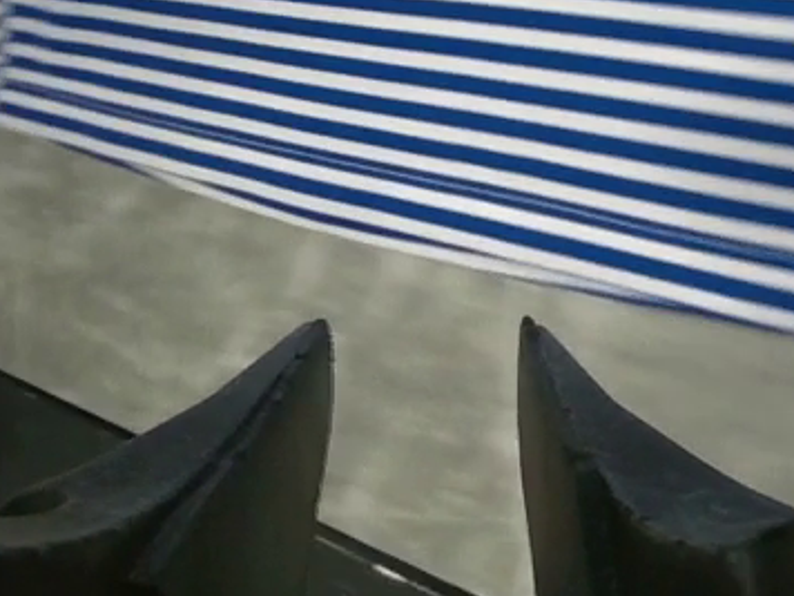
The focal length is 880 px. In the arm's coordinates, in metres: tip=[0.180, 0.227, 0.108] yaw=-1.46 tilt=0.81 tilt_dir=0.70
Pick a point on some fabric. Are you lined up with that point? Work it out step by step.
Fabric: at (739, 14)
Spot straight below the gripper: (626, 235)
Gap right in the picture ≈ 0.025 m
Gap up in the picture ≈ 0.057 m
Picture right, in the arm's axes = (cos(yaw), sin(yaw)) = (cos(-1.46), sin(-1.46)) = (0.111, -0.994)
Picture up, in the arm's axes = (-sin(yaw), cos(yaw)) = (0.994, 0.111)
Move = gap right · picture right + gap up · picture up = 0.025 · (0.111, -0.994) + 0.057 · (0.994, 0.111) = (0.059, -0.019) m
New position = tip + move = (0.180, 0.227) + (0.059, -0.019) = (0.239, 0.208) m
Distance to move = √(0.059² + (-0.019)²) = 0.062 m
Lined up (within 0.02 m)? 0.062 ≥ 0.02, so no
